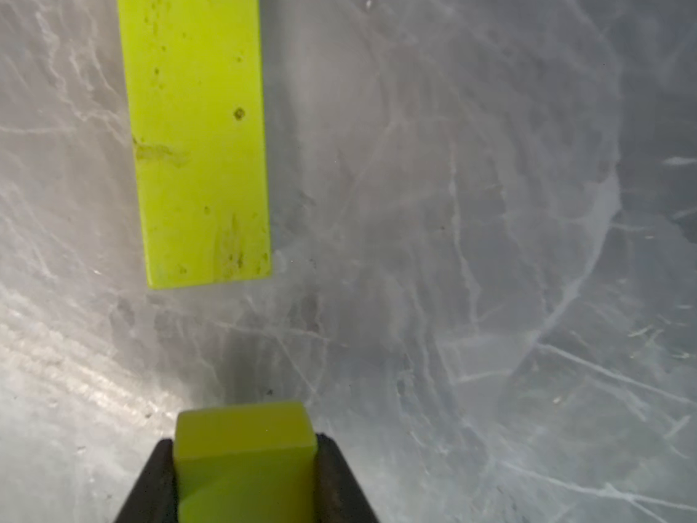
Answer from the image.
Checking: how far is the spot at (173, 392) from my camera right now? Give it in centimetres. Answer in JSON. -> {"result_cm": 11}
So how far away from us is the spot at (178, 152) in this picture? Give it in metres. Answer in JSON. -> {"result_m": 0.08}
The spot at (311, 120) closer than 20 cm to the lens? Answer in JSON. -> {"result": true}
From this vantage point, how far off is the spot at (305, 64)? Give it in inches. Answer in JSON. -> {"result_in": 4}
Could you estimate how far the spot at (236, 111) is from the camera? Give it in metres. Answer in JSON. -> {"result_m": 0.09}
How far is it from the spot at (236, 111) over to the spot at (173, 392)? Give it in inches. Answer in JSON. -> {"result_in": 3}
